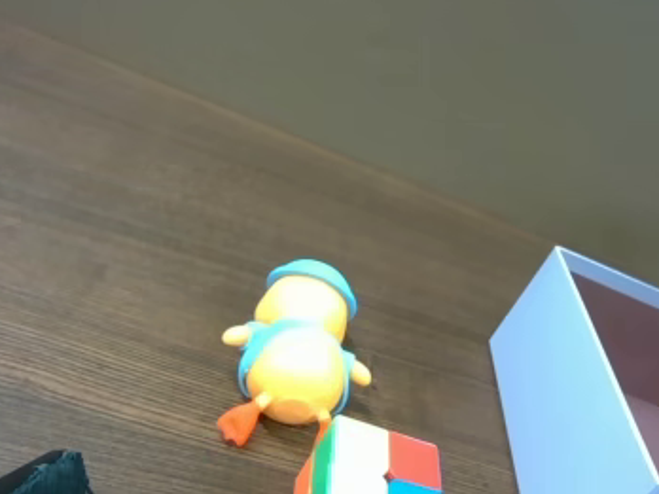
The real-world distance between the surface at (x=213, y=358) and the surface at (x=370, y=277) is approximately 15.7 cm.
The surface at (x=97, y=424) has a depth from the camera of 27.4 cm.
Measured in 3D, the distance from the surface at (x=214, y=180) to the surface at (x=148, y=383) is 21.4 cm.
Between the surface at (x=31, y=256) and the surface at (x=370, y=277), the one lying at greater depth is the surface at (x=370, y=277).
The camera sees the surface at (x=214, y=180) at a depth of 48.2 cm.
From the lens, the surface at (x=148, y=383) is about 30.2 cm away.
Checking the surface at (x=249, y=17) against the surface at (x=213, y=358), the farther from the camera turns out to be the surface at (x=249, y=17).
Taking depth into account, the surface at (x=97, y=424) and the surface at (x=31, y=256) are 11.6 cm apart.
